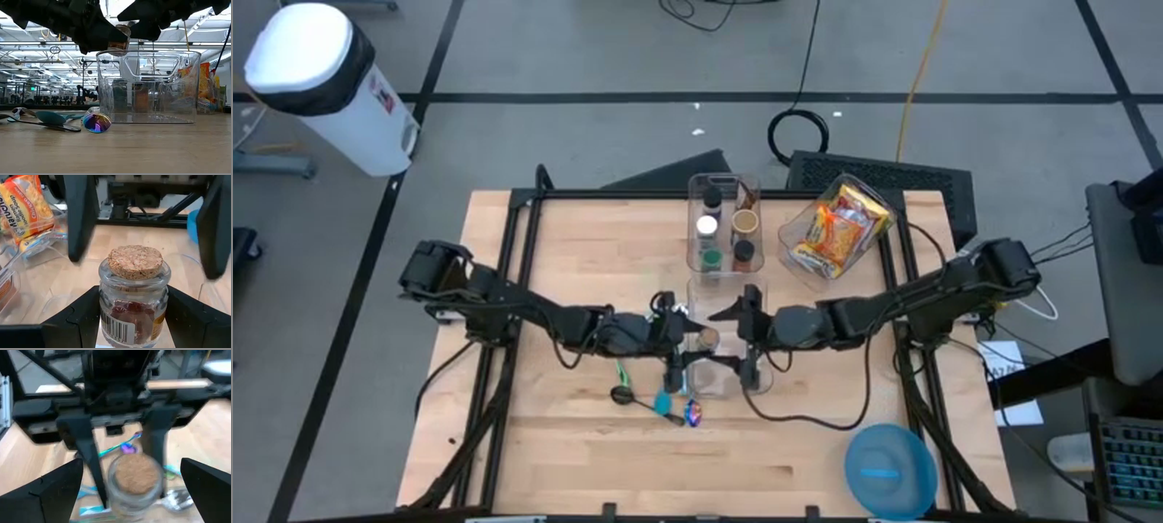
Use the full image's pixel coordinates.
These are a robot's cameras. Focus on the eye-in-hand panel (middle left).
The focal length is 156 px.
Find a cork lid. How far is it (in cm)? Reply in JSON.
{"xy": [135, 261], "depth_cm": 7.6}
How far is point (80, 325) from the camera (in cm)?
6.1
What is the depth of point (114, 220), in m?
0.509
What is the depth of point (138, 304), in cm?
7.5
